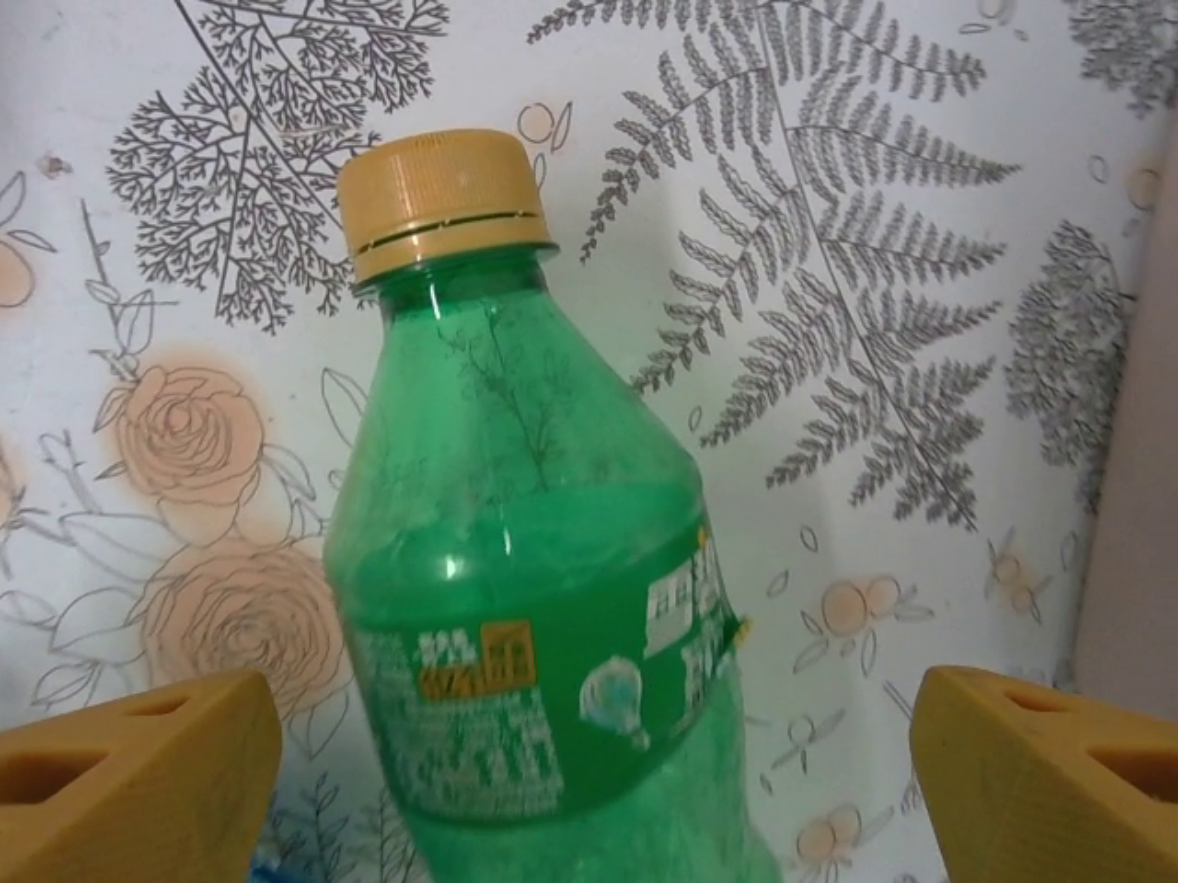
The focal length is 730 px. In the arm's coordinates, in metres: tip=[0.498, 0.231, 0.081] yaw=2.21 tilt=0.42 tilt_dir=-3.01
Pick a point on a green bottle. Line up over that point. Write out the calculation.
Green bottle: at (542, 626)
Spot straight below the gripper: (595, 704)
Error right in the picture ~ -0.007 m
Error up in the picture ~ 0.011 m
Picture right, in the arm's axes = (cos(yaw), sin(yaw)) = (cos(2.21), sin(2.21)) = (-0.597, 0.803)
Picture up, in the arm's axes = (-sin(yaw), cos(yaw)) = (-0.803, -0.597)
Move = error right * picture right + error up * picture up = -0.007 * (-0.597, 0.803) + 0.011 * (-0.803, -0.597) = (-0.005, -0.012) m
Target = tip + move = (0.498, 0.231) + (-0.005, -0.012) = (0.493, 0.219) m
Length of the move = sqrt((-0.005)**2 + (-0.012)**2) = 0.013 m
Lined up already (within 0.02 m)? 0.013 < 0.02, so yes
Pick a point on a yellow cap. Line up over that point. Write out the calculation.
Yellow cap: at (435, 194)
Spot straight below the gripper: (595, 704)
Error right in the picture ~ -0.018 m
Error up in the picture ~ 0.067 m
Picture right, in the arm's axes = (cos(yaw), sin(yaw)) = (cos(2.21), sin(2.21)) = (-0.597, 0.803)
Picture up, in the arm's axes = (-sin(yaw), cos(yaw)) = (-0.803, -0.597)
Move = error right * picture right + error up * picture up = -0.018 * (-0.597, 0.803) + 0.067 * (-0.803, -0.597) = (-0.043, -0.054) m
Target = tip + move = (0.498, 0.231) + (-0.043, -0.054) = (0.455, 0.177) m
Length of the move = sqrt((-0.043)**2 + (-0.054)**2) = 0.069 m
Lined up already (within 0.02 m)? 0.069 >= 0.02, so no
